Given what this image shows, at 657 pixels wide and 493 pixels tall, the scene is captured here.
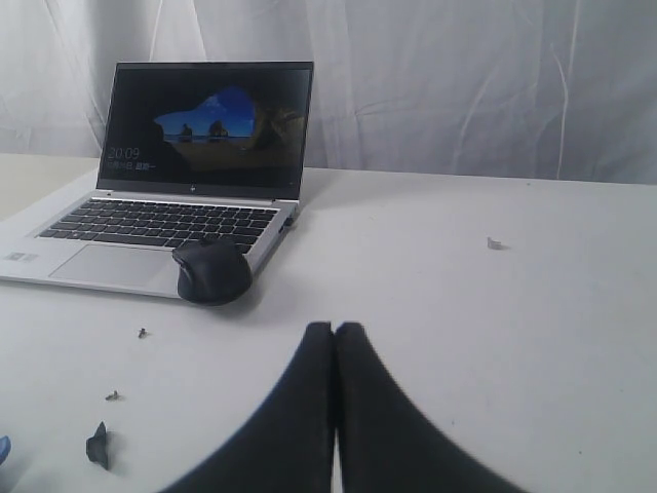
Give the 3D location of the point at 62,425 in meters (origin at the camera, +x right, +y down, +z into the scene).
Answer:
(-0.191, 0.146, 0.369)

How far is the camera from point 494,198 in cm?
66.5

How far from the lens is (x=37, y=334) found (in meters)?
0.468

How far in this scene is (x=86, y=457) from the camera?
0.344 metres

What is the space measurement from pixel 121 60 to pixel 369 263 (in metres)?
0.657

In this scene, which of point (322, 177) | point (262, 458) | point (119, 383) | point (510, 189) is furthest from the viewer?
point (322, 177)

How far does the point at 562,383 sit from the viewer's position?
38.1 cm

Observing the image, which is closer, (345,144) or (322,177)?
(322,177)

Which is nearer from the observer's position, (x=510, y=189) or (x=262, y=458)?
(x=262, y=458)

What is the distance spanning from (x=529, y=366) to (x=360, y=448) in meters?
0.373

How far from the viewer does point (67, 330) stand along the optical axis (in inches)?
18.51

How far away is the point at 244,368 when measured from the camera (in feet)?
1.352

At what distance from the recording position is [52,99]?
1.010 metres

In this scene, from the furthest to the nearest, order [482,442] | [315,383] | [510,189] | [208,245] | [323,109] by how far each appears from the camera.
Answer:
[323,109], [510,189], [208,245], [482,442], [315,383]

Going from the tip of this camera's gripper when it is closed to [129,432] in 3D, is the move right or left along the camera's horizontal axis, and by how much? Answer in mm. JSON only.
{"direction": "left", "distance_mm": 141}

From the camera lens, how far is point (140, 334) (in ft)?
1.503

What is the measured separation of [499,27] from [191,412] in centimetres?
64.1

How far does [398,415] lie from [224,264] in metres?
0.409

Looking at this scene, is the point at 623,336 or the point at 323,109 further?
the point at 323,109

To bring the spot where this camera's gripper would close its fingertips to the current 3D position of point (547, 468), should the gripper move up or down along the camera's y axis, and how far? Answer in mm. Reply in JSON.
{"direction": "down", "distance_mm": 121}

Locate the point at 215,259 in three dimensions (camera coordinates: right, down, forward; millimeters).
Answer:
(-105, 33, 473)

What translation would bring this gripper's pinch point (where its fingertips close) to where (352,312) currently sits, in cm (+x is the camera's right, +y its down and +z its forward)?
(2.2, 5.1, 34.9)

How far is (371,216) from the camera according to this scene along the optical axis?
64.3 centimetres

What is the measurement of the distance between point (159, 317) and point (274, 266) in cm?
13.0

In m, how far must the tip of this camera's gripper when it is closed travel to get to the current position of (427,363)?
0.308

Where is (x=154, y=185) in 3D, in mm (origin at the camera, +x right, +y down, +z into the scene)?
(-241, -54, 709)

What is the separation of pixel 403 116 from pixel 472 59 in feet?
0.436
